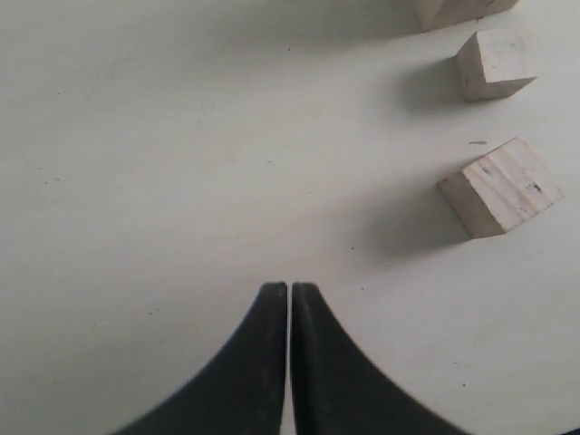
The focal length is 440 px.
The z-distance from the camera to the spot at pixel <506, 400> is 321 mm.
The distance from the camera to the spot at pixel <174, 188> comes out to 343 mm.
From where the picture was taken, the spot at pixel <544, 360> is about 325 mm away.
